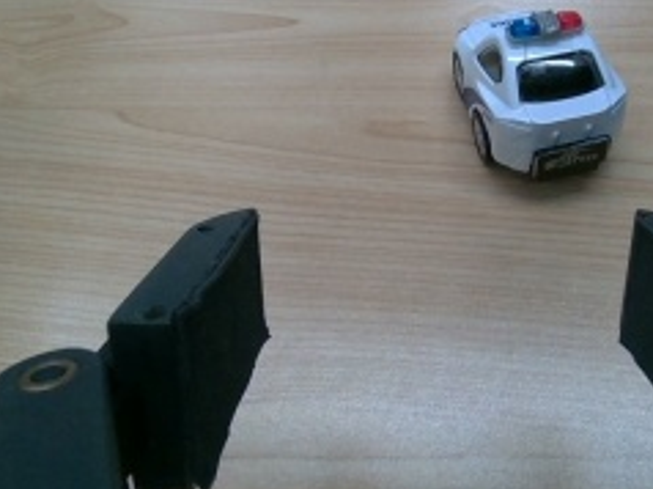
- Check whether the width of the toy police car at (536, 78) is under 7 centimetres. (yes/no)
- Yes.
